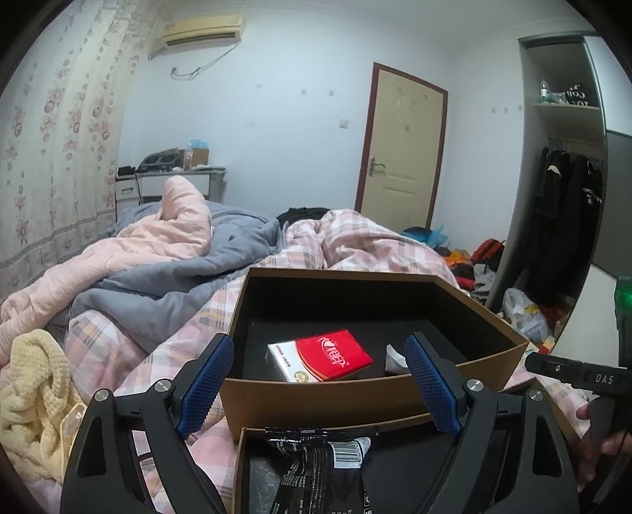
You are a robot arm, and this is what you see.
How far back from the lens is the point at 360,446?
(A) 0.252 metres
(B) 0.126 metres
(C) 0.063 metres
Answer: (B) 0.126 metres
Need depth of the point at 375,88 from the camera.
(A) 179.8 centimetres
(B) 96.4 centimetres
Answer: (A) 179.8 centimetres
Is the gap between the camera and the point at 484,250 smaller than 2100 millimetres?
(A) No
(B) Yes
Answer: (B) Yes
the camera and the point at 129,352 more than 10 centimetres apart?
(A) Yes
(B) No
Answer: (A) Yes
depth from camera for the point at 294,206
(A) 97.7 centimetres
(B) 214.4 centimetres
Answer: (B) 214.4 centimetres
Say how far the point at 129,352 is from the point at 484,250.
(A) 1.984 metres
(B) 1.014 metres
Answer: (A) 1.984 metres
